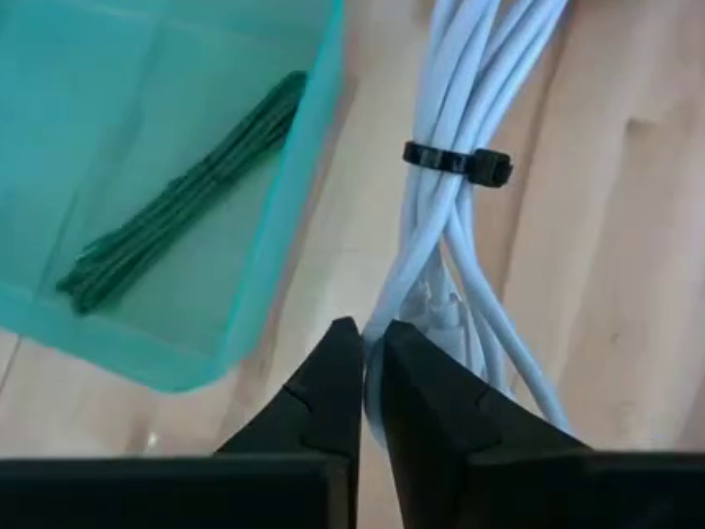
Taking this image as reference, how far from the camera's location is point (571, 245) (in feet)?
0.839

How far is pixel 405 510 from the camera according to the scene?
86mm

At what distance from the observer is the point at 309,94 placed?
0.270 metres

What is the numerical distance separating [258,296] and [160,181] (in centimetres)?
8.4

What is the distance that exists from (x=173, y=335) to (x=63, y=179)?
0.365 ft

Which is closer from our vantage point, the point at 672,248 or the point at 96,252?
the point at 672,248

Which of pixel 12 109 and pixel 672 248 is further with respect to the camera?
pixel 12 109

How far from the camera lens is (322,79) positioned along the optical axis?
274 millimetres

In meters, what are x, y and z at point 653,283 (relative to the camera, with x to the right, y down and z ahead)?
(0.136, 0.008, 0.249)

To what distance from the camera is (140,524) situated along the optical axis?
3.4 cm

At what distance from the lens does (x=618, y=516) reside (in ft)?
0.121

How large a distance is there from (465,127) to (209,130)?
216 mm

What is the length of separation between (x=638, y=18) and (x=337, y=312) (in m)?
0.210

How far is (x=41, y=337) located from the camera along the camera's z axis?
0.276m

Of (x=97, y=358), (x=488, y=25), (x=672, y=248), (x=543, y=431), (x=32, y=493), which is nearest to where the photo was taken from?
(x=32, y=493)

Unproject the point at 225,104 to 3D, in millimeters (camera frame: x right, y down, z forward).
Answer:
(-69, -87, 288)

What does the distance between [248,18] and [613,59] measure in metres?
0.192

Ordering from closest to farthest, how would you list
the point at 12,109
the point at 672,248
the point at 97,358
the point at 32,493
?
the point at 32,493 < the point at 672,248 < the point at 97,358 < the point at 12,109

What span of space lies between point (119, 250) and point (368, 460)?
0.161m

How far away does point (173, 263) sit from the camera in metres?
0.275

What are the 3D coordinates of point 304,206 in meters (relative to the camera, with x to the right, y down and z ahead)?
(-0.025, -0.030, 0.274)

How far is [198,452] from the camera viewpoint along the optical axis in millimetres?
258

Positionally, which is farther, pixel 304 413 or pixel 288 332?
pixel 288 332
